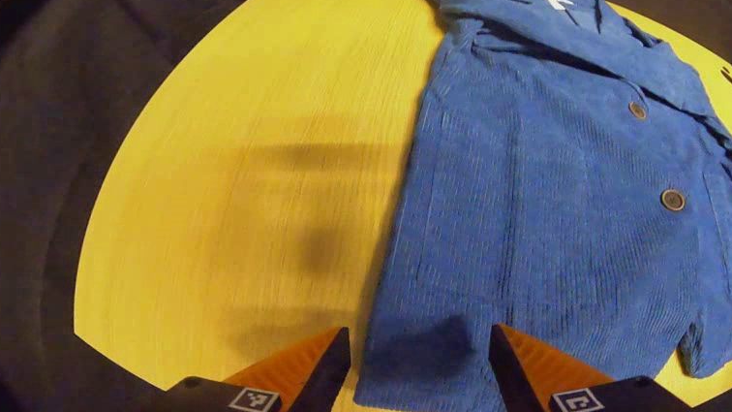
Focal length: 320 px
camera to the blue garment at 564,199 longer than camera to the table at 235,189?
no
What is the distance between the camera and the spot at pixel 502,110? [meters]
0.217 m
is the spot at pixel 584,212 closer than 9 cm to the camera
no
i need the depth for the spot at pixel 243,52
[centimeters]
32.6 cm
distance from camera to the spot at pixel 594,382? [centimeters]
6.8 cm
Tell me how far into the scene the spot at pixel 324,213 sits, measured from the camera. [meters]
0.210 m
